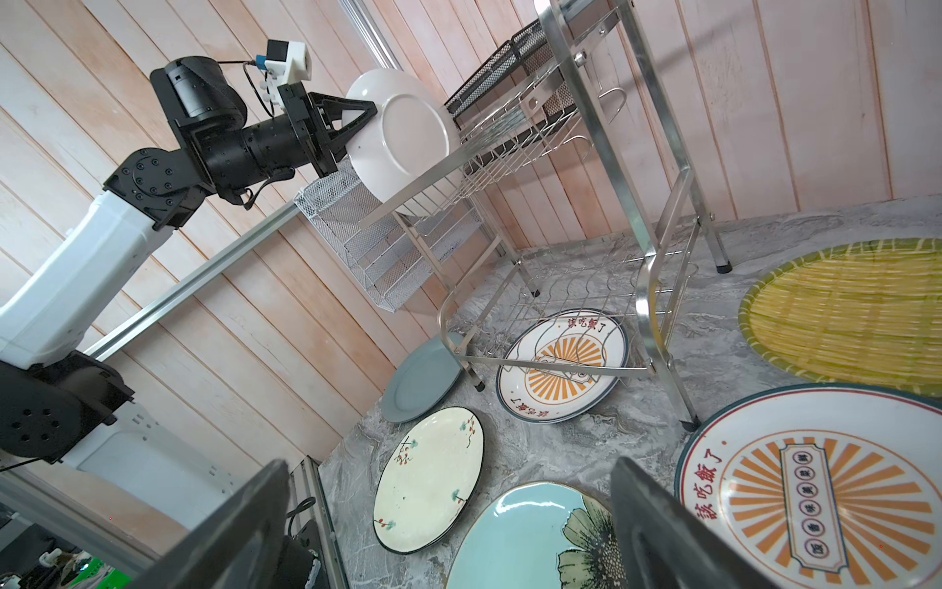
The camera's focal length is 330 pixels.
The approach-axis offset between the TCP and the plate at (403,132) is 41.4 centimeters.
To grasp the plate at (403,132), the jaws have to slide left.
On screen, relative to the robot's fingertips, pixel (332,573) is lower.
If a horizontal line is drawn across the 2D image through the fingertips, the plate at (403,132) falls above it.
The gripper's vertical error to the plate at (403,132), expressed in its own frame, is 6.8 centimeters up.
